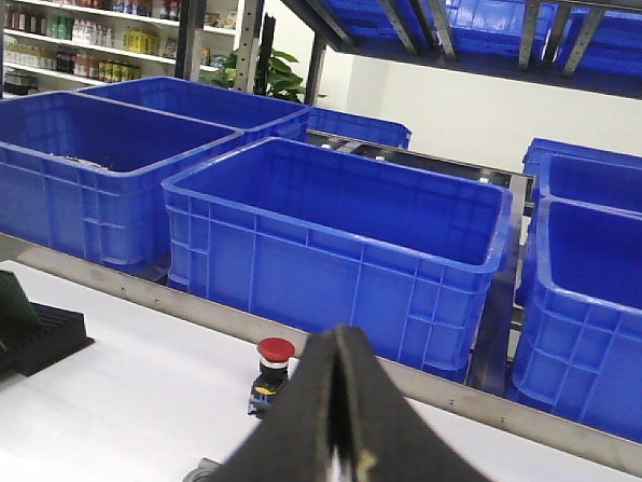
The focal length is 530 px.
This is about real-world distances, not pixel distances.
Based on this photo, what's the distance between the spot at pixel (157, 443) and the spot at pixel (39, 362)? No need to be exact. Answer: About 17 cm
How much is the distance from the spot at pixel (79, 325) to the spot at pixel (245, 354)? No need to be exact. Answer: About 19 cm
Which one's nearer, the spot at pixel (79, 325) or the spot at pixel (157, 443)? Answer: The spot at pixel (157, 443)
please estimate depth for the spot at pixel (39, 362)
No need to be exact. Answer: About 57 cm
